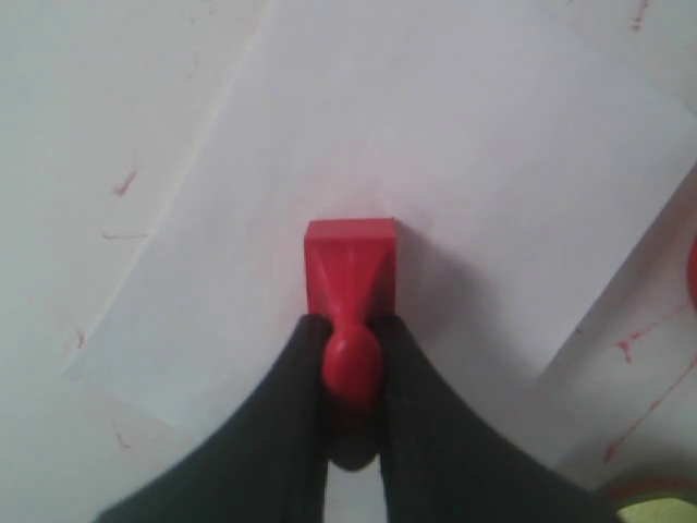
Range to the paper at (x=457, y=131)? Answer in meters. 0.122
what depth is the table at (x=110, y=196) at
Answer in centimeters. 12.9
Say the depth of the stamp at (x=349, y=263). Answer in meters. 0.110
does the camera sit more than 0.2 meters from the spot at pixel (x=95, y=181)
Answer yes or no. No
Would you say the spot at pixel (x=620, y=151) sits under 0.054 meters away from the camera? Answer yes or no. No
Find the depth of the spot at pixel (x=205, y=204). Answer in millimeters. 127
